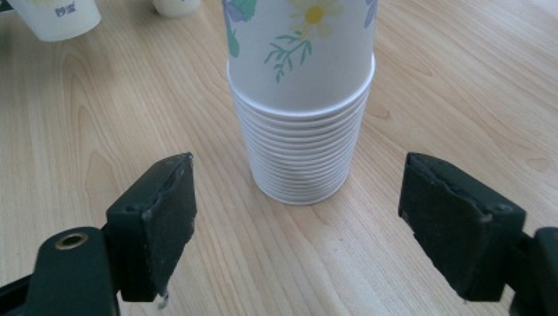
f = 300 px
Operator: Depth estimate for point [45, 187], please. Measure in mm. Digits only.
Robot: 229
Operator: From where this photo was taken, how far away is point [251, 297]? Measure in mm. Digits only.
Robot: 180
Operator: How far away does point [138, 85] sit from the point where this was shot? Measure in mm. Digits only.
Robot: 283
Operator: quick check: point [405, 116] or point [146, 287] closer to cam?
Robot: point [146, 287]
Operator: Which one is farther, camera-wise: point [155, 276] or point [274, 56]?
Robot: point [274, 56]
